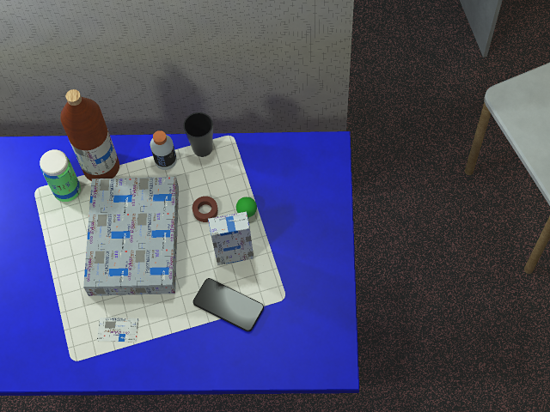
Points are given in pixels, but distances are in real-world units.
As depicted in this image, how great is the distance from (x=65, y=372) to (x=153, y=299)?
243mm

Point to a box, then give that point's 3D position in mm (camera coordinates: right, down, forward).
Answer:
[231, 238], at (-92, 68, 2143)

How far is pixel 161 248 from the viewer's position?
7.293 feet

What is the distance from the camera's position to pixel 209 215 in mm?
2294

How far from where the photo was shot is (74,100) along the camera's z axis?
2.096 meters

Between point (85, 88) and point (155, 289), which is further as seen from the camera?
point (85, 88)

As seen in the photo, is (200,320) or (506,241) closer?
(200,320)

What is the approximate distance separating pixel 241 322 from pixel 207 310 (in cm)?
8.1

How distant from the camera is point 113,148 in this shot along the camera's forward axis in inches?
90.98

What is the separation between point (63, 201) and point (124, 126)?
1.883 feet

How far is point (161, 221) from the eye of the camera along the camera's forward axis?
2251 millimetres

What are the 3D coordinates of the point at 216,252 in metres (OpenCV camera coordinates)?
(-0.128, 0.102, 2.195)

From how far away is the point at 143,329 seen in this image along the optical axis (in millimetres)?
2199

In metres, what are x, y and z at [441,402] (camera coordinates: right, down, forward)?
(0.486, 0.574, 2.953)

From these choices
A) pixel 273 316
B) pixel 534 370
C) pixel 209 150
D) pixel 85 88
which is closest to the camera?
pixel 273 316

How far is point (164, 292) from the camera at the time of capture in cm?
222.3

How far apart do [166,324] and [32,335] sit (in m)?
0.293

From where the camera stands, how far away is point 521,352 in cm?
301.1
